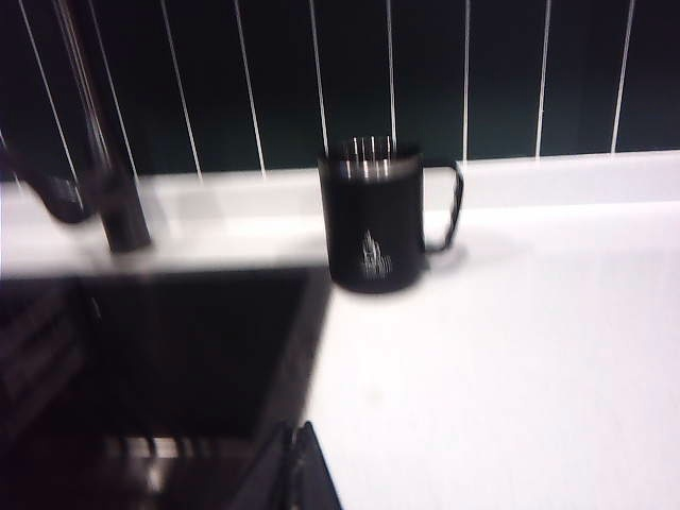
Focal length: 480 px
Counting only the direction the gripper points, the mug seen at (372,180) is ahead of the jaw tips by two hundred seventy-seven millimetres.
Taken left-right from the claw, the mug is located twenty-three millimetres right.
